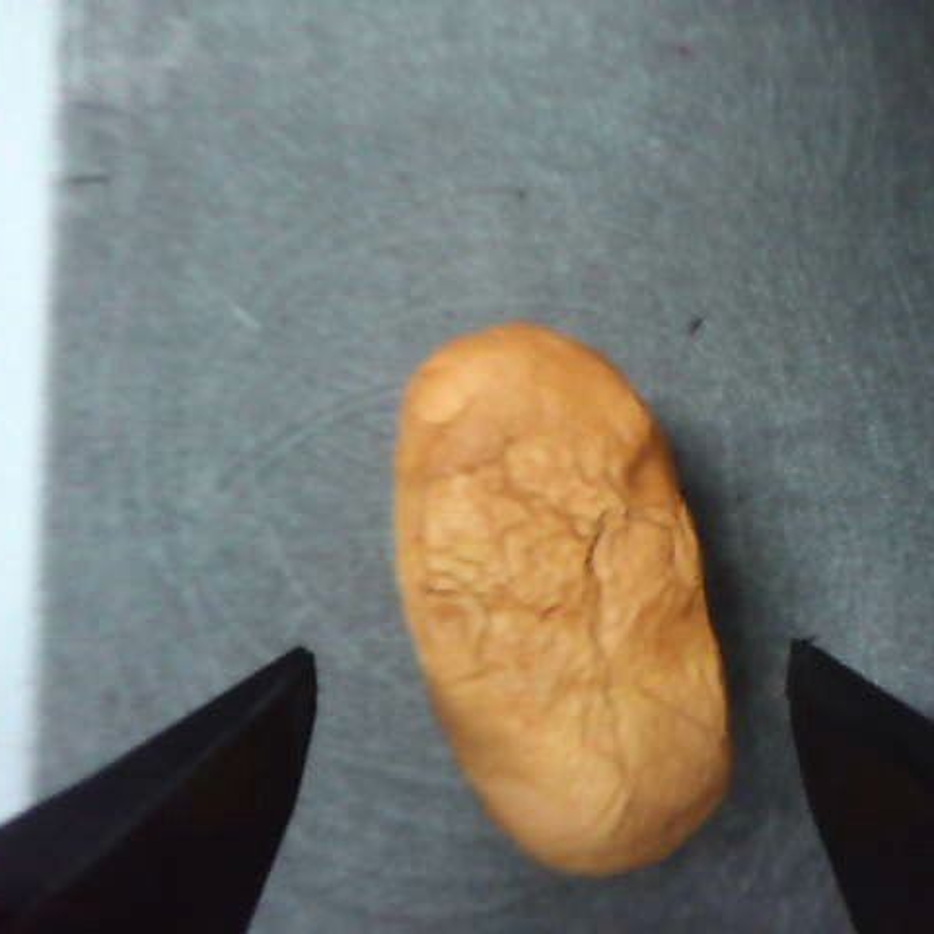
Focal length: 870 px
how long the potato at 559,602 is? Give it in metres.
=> Roughly 0.091 metres.
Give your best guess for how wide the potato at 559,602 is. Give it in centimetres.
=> Roughly 4.8 centimetres.
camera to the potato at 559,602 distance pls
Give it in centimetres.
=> Roughly 13.7 centimetres.
